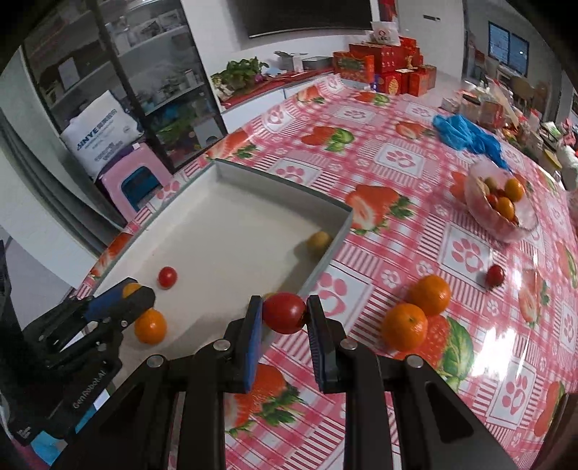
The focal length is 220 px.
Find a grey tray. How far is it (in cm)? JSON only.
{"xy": [327, 258], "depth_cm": 18.4}
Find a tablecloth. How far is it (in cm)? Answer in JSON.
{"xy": [466, 253], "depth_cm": 18.9}
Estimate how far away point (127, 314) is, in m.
0.125
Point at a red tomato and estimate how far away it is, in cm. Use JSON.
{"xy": [284, 312], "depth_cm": 11.0}
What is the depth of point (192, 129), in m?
1.243
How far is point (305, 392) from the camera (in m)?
0.154
